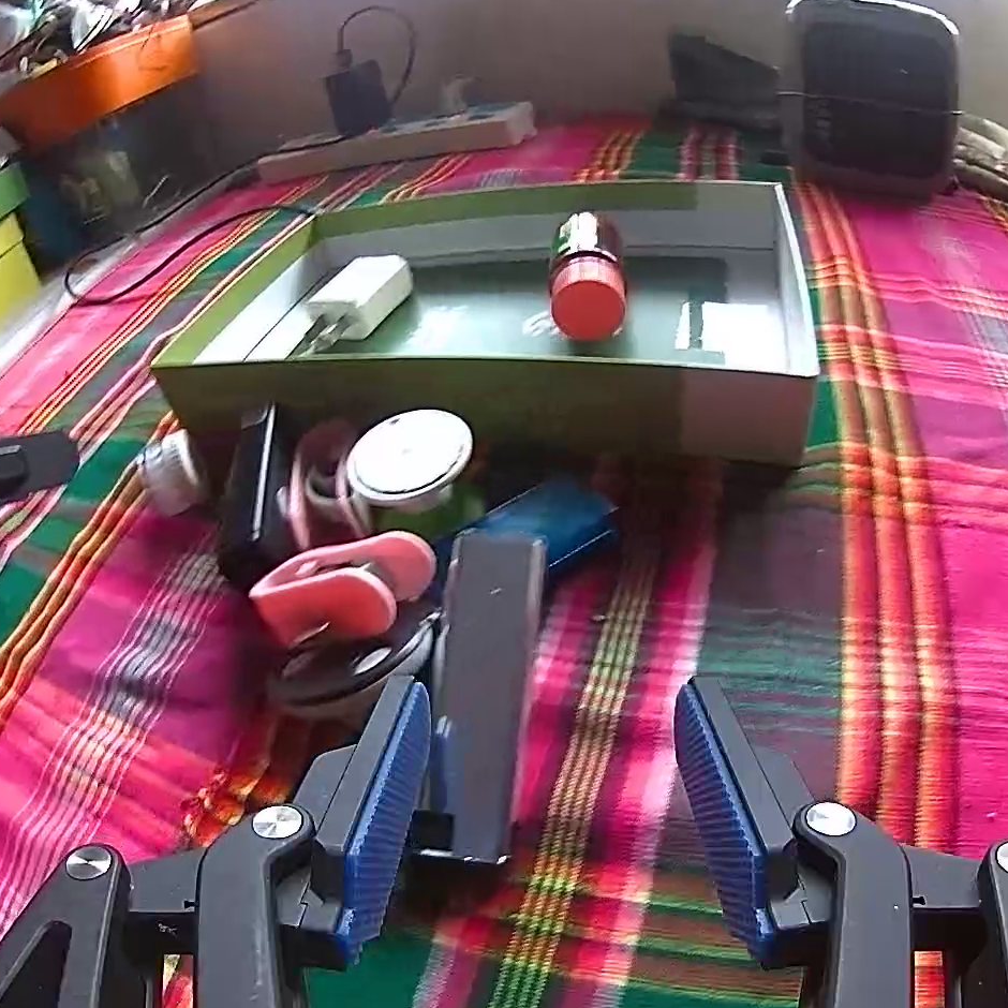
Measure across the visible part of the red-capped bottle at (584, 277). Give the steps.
Actual size ≈ 2.8 cm
Edges: (549, 277), (624, 277)
Apparent size = 624 − 549 = 75 px
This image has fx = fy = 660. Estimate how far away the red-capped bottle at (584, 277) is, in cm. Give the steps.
Depth = focal length × actual size / apparent size = 660 × 2.8 / 75 = 24.6 cm
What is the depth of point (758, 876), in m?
0.069
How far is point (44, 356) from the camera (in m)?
0.358
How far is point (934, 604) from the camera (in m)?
0.152
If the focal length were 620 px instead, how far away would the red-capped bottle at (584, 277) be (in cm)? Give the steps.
Depth = focal length × actual size / apparent size = 620 × 2.8 / 75 = 23.1 cm
